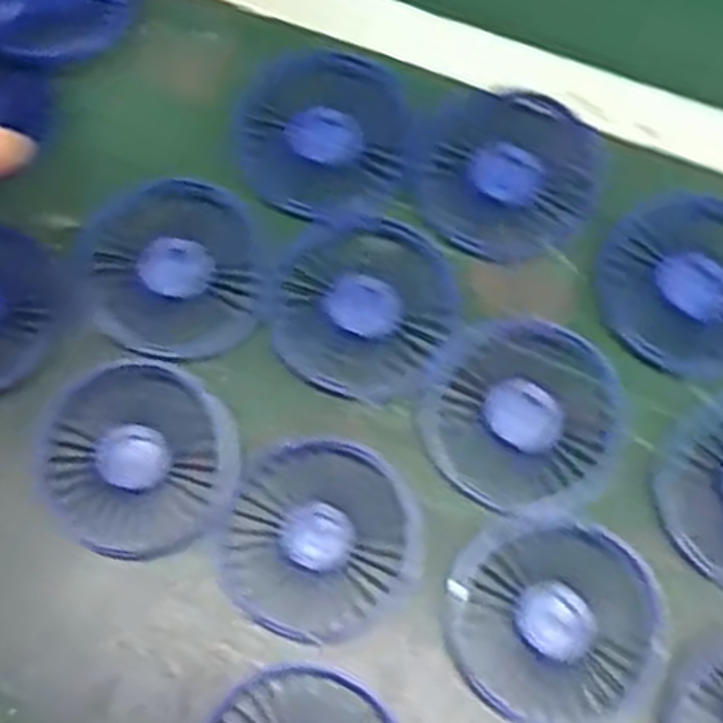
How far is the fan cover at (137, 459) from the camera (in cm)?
47.3
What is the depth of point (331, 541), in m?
0.462
